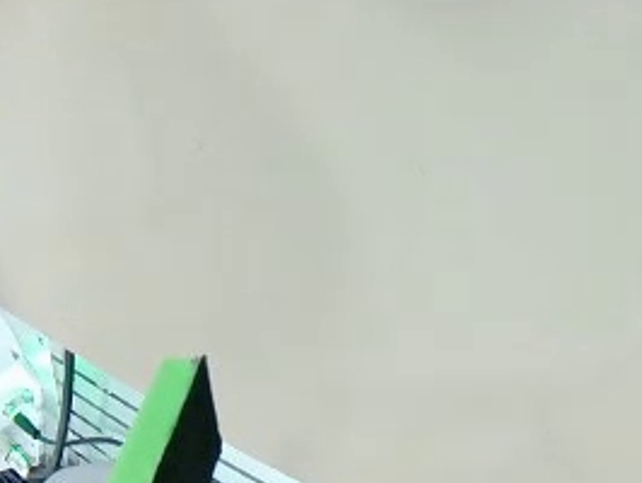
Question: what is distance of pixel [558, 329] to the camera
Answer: 34.2 centimeters

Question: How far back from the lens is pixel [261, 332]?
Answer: 45.3 centimeters

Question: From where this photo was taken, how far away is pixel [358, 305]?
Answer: 40.5 centimeters

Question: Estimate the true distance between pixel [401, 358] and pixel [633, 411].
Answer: 11.2 centimeters

